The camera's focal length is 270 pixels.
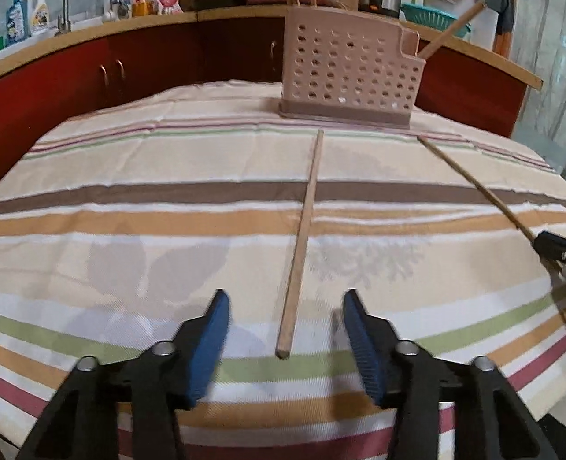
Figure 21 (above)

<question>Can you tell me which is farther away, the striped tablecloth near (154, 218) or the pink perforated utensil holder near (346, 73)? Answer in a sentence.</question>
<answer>In terms of distance to the camera, between the striped tablecloth near (154, 218) and the pink perforated utensil holder near (346, 73) the larger belongs to the pink perforated utensil holder.</answer>
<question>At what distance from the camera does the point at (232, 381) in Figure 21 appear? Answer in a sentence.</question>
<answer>The point at (232, 381) in Figure 21 appears at a camera distance of 10.4 centimetres.</answer>
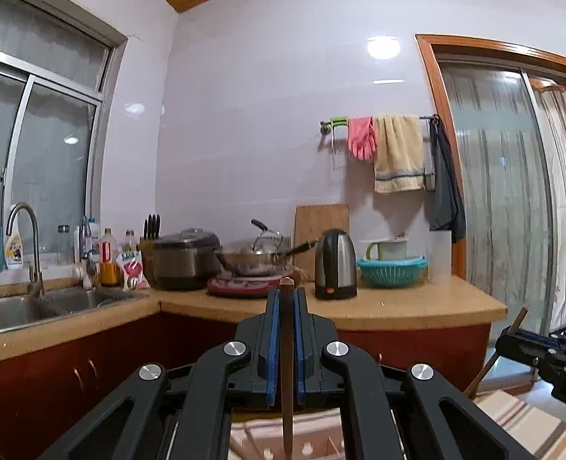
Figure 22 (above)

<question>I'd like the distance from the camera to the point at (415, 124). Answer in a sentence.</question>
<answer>From the viewpoint of this photo, the point at (415, 124) is 106.7 centimetres away.</answer>
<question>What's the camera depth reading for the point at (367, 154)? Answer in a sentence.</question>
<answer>The range from the camera to the point at (367, 154) is 111.0 centimetres.</answer>
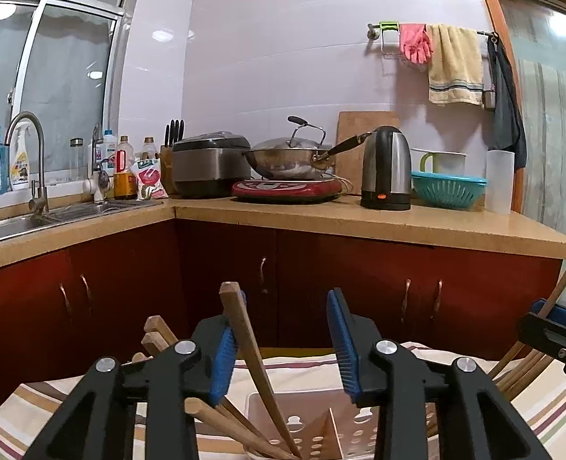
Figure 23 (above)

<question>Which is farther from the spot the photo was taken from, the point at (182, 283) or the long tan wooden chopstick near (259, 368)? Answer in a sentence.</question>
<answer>Depth comparison of the point at (182, 283) and the long tan wooden chopstick near (259, 368): the farther is the point at (182, 283).</answer>
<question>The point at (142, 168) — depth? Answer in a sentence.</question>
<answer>Looking through the camera, the point at (142, 168) is about 97.4 centimetres away.</answer>
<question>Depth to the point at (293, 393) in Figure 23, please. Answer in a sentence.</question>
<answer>The point at (293, 393) in Figure 23 appears at a camera distance of 16.7 centimetres.</answer>
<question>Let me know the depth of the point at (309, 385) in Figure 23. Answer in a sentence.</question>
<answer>The estimated depth of the point at (309, 385) in Figure 23 from the camera is 36.2 centimetres.</answer>
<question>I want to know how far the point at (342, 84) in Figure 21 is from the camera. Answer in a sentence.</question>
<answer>Relative to the camera, the point at (342, 84) in Figure 21 sits at a depth of 29.0 centimetres.</answer>
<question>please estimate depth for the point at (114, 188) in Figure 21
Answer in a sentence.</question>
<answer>The distance between the camera and the point at (114, 188) in Figure 21 comes out to 20.0 centimetres.</answer>
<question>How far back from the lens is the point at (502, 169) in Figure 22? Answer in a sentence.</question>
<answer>The distance between the camera and the point at (502, 169) in Figure 22 comes out to 118.4 centimetres.</answer>
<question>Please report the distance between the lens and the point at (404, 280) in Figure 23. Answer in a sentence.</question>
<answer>In camera coordinates, the point at (404, 280) in Figure 23 has a depth of 54.4 centimetres.</answer>
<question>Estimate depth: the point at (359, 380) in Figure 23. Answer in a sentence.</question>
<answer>Along the camera's viewing axis, the point at (359, 380) in Figure 23 is 6.8 centimetres out.</answer>
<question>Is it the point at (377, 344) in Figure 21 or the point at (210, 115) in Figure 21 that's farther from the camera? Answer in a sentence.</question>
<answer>When the point at (377, 344) in Figure 21 and the point at (210, 115) in Figure 21 are compared by camera distance, the farther is the point at (210, 115) in Figure 21.</answer>
